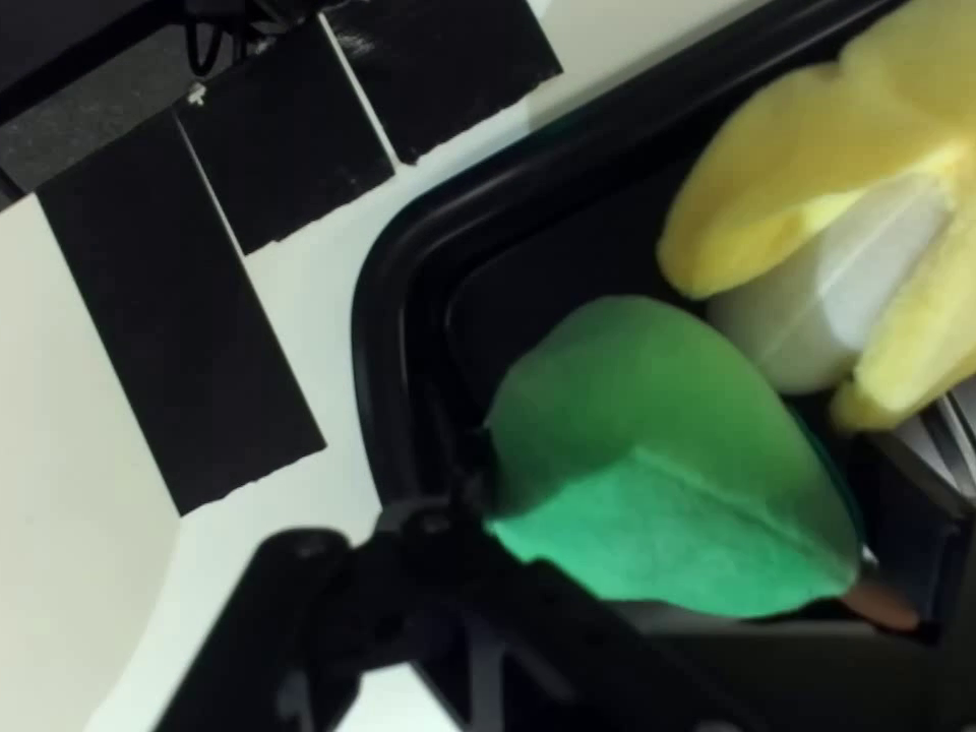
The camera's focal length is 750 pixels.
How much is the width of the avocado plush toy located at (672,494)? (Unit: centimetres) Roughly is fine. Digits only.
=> 7
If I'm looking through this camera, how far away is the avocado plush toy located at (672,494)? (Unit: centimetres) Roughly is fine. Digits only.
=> 14
